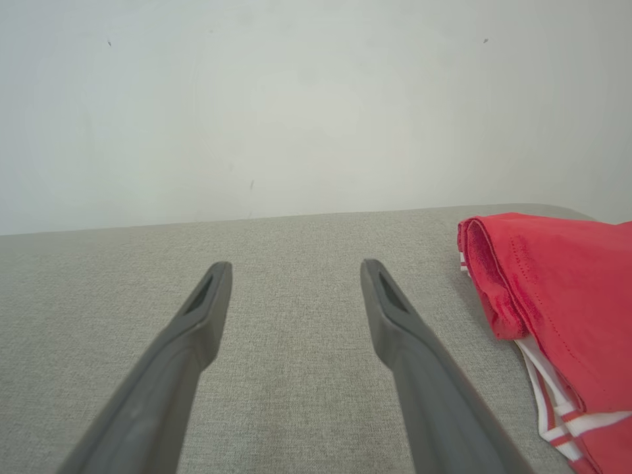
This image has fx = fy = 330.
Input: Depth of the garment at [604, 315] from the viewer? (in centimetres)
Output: about 19.1 cm
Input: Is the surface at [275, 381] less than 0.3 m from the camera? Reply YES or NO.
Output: YES
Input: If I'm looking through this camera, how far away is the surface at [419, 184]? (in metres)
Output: about 0.600 m
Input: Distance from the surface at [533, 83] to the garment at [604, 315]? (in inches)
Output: about 18.7 in
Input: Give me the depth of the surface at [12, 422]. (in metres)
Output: about 0.180 m
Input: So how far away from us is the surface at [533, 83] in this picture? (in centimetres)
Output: about 52.8 cm
